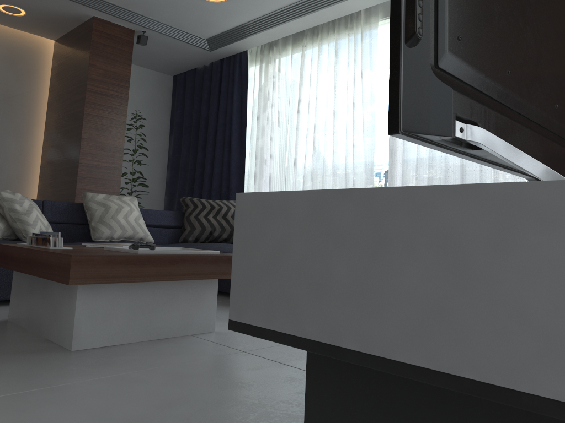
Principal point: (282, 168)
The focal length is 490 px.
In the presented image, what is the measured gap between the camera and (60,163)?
16.6ft

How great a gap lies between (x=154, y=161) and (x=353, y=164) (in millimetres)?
3136

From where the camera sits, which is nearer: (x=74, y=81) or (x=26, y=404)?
(x=26, y=404)

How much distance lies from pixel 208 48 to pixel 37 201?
284 cm

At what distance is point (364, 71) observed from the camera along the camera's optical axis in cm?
456

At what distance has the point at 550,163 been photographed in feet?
3.29

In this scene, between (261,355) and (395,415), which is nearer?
(395,415)

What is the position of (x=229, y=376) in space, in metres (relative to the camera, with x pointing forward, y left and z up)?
(1.51, 0.16, -0.64)

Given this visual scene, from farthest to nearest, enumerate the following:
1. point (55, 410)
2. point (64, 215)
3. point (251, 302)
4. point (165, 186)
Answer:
point (165, 186)
point (64, 215)
point (55, 410)
point (251, 302)

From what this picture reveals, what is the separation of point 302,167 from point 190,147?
1.97 m

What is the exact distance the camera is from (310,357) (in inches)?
32.4

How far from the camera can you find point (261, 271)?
26.8 inches

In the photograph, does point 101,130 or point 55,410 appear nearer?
point 55,410

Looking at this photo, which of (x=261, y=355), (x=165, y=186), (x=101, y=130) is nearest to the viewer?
(x=261, y=355)

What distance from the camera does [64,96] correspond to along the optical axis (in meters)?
5.23

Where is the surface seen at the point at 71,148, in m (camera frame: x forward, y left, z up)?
(4.93, 2.13, 0.20)

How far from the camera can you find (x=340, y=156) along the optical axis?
4.66 metres

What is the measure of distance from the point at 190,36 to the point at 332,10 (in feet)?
5.53

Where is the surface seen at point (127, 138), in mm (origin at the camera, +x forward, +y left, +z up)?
(6267, 1990, 381)

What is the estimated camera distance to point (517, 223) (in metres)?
0.45

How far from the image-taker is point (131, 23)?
5.10 metres

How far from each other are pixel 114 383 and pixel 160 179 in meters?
5.33

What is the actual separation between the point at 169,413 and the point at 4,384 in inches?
20.0
